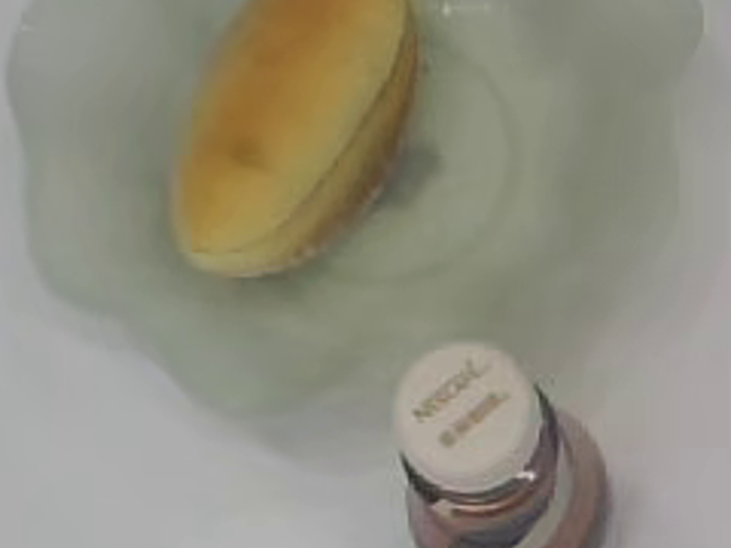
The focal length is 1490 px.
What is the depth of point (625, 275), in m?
0.506
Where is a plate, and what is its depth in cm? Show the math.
Position in the image: (531, 190)
Endpoints: (13, 100), (671, 100)
Size in pixels = 671 - 13 = 658 px
Real size ≈ 20.8 cm
Depth = focal length * real size / size in pixels = 1490 * 20.8 / 658 = 47.1 cm
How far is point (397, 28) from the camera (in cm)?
47.5
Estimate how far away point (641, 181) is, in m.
0.472
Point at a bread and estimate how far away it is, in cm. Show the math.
Position in the image: (300, 108)
Endpoints: (206, 76), (396, 140)
Size in pixels = sqrt((396 - 206)^2 + (140 - 76)^2) = 200 px
Real size ≈ 6.2 cm
Depth = focal length * real size / size in pixels = 1490 * 6.2 / 200 = 46.2 cm
